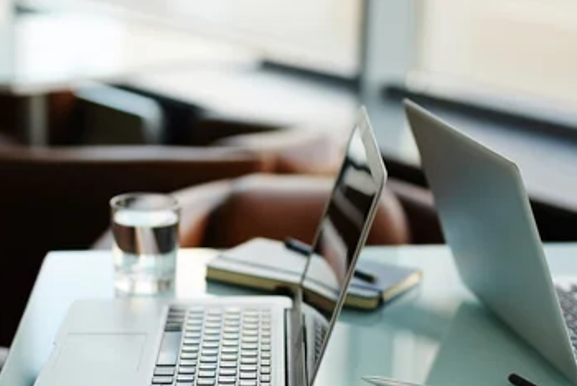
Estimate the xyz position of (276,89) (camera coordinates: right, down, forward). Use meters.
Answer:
(-0.04, -0.33, 3.96)

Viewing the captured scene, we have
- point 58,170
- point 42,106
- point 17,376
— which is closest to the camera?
point 17,376

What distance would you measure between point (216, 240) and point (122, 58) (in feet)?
4.26

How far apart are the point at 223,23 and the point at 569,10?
71.9 inches

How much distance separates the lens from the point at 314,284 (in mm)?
1498

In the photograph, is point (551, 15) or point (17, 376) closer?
point (17, 376)

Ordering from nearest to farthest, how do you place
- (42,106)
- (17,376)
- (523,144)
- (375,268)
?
(17,376)
(375,268)
(523,144)
(42,106)

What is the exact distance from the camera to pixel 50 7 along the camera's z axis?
5.77 meters

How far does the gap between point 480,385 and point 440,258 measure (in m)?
0.52

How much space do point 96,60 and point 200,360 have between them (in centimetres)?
216

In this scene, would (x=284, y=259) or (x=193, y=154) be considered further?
(x=193, y=154)

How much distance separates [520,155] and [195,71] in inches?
63.4

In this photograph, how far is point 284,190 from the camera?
2331 mm

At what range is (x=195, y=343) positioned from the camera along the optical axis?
4.71 ft

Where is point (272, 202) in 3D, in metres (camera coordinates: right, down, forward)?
(-0.03, 0.02, 2.31)

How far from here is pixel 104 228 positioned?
8.51ft

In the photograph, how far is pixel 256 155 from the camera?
2609 millimetres

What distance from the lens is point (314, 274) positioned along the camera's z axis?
152cm

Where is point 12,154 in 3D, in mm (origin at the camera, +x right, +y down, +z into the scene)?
(-560, -78, 2554)

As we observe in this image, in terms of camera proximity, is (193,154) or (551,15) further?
(551,15)

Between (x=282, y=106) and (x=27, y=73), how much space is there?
80 cm

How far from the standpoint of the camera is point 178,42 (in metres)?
3.77

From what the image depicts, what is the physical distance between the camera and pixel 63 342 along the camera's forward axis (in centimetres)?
144
